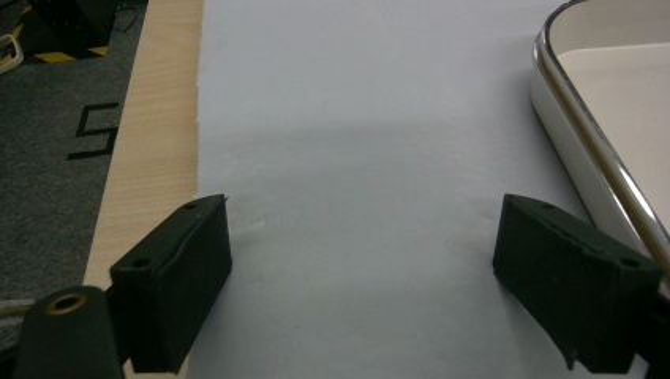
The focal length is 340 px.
Less than 60 mm between the lens and point (299, 109)? Answer in JSON.
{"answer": false}
Give me the range from the camera to point (525, 120). Report lengths in millimeters. Answer in JSON.
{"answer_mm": 133}
I want to know how far point (338, 333) is from the camera. Report lengths in millimeters. Answer in JSON.
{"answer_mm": 97}
